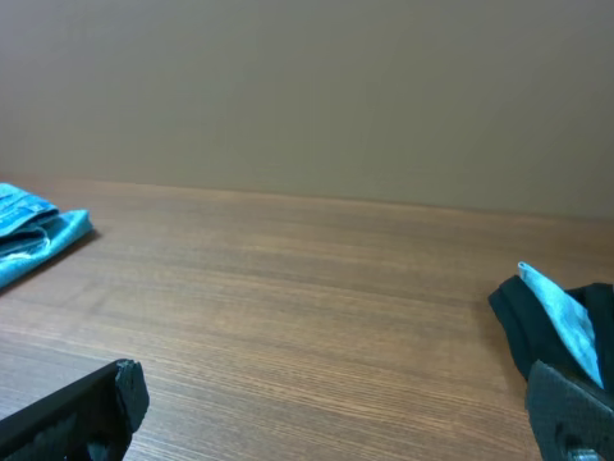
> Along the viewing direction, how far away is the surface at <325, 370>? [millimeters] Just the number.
344
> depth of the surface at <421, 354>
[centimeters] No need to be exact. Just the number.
35
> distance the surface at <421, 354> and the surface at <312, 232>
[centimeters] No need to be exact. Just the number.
25
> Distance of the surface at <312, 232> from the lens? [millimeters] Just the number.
562
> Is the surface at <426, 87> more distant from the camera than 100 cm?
Nope.
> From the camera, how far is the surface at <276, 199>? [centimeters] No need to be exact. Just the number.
67
